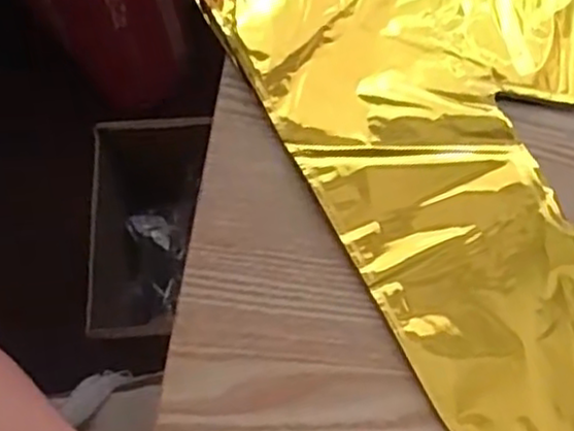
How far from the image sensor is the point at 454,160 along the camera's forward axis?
0.35m

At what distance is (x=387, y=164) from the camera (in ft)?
1.17

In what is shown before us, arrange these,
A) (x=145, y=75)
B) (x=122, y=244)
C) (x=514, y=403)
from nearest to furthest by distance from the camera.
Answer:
(x=514, y=403) → (x=122, y=244) → (x=145, y=75)

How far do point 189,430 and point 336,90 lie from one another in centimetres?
16.8

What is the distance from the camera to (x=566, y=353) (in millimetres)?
321

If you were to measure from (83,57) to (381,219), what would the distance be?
3.333 ft

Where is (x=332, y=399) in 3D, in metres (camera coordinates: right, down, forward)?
(0.020, 0.078, 0.325)

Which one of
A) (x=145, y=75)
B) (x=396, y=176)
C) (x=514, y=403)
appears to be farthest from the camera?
(x=145, y=75)

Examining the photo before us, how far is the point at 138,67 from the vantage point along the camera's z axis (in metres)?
1.25

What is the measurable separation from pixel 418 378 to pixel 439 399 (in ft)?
0.04

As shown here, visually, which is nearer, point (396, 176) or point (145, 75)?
point (396, 176)

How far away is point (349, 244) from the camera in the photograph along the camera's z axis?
33.8 centimetres

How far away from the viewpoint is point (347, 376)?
0.33 meters

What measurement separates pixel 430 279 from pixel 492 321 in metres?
0.03

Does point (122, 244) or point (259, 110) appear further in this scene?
point (122, 244)

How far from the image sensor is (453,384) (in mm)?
321

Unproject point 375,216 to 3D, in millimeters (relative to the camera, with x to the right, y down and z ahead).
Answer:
(42, 0, 343)

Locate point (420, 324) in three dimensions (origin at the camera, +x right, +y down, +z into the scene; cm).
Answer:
(6.0, 4.8, 33.0)

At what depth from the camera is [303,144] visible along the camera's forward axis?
354 mm

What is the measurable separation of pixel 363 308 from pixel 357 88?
0.357 feet

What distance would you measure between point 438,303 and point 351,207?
59 mm

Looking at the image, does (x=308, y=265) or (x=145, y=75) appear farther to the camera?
(x=145, y=75)

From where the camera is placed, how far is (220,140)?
362mm
